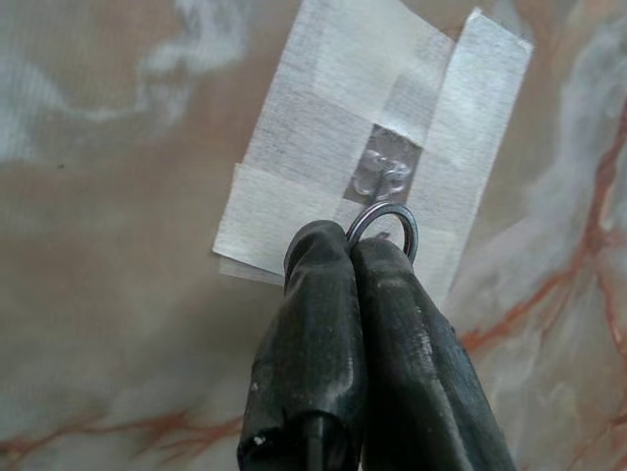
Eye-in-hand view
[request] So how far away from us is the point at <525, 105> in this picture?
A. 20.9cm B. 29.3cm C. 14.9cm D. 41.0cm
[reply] C.
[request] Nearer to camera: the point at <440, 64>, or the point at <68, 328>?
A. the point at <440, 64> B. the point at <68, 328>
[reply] B.
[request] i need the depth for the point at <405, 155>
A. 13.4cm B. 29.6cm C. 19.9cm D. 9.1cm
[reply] A.
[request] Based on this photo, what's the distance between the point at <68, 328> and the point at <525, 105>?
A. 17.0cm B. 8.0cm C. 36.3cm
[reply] A.
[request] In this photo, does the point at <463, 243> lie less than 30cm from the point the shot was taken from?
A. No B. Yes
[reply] B.
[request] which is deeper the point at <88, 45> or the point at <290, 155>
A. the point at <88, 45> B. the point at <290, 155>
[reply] B.
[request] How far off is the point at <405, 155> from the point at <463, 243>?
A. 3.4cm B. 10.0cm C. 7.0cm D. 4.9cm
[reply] D.
